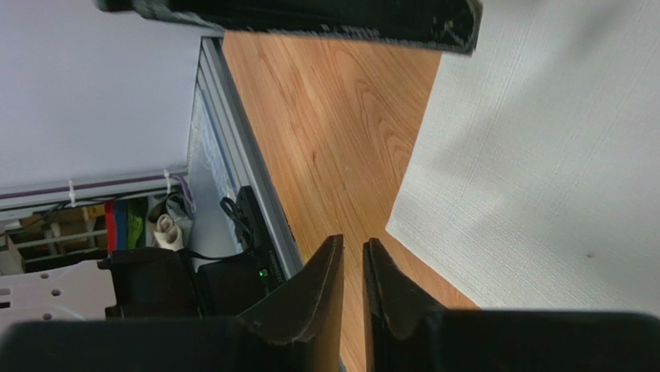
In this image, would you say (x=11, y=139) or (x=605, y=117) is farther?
(x=11, y=139)

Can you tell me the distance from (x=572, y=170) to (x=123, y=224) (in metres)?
0.74

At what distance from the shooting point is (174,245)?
71.4cm

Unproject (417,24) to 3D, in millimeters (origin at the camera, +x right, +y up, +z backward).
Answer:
(23, 43, -107)

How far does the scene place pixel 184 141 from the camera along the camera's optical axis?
0.68 meters

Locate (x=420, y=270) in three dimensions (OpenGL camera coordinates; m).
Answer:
(0.049, -0.046, -0.220)

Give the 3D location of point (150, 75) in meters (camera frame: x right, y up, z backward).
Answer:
(-0.234, 0.144, -0.552)

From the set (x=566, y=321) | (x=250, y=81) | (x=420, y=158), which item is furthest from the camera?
(x=250, y=81)

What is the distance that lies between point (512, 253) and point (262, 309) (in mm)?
121

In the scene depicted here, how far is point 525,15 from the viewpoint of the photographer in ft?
0.48

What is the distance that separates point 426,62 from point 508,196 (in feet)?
0.25

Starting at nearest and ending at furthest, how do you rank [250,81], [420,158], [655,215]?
[655,215], [420,158], [250,81]

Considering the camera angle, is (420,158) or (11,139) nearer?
(420,158)

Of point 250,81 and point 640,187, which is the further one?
point 250,81

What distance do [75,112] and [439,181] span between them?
1.761 ft

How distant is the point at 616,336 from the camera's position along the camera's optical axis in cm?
3.1

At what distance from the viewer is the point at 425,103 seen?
0.20 metres

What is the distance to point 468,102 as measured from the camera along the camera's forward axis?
0.17m

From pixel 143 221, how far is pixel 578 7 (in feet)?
2.49

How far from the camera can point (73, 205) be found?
2.181 ft

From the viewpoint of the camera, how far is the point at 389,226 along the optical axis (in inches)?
9.37

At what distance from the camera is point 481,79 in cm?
16.7

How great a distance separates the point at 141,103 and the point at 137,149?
0.10m
